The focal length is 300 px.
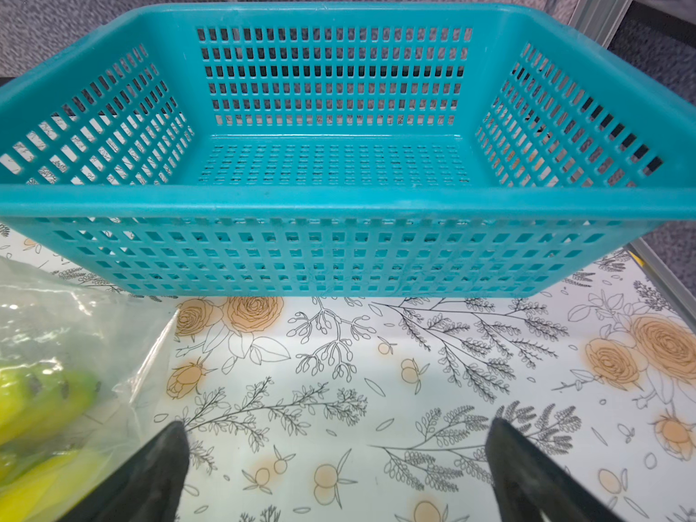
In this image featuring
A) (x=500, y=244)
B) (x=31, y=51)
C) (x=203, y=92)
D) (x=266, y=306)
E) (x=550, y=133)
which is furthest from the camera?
(x=31, y=51)

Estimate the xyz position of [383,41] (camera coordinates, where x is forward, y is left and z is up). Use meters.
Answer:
(0.289, -0.032, 0.192)

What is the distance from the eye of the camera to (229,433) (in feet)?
0.504

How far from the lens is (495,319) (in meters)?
0.201

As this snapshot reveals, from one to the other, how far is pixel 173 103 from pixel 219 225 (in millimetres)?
235

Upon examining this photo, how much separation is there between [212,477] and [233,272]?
0.094 metres

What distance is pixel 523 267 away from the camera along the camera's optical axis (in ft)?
0.553

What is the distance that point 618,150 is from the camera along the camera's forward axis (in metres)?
0.176

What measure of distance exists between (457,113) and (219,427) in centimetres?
34.1

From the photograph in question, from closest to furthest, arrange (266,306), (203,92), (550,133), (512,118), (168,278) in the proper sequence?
(168,278) < (266,306) < (550,133) < (512,118) < (203,92)

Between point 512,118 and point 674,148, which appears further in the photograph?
point 512,118

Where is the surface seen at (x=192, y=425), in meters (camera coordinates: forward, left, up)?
(0.156, 0.082, -0.081)

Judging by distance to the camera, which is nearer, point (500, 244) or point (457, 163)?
point (500, 244)

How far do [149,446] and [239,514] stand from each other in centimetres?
8.5

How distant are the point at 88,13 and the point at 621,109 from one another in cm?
50.0

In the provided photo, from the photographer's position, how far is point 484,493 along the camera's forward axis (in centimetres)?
14.4

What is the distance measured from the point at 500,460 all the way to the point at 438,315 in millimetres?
116

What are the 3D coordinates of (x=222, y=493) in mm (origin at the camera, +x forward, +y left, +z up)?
(138, 59, -101)

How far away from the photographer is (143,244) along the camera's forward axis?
5.58 inches

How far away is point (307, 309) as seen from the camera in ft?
0.660

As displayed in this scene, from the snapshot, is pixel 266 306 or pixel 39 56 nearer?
pixel 266 306

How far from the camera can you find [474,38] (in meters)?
0.295

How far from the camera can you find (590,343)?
19.3 centimetres
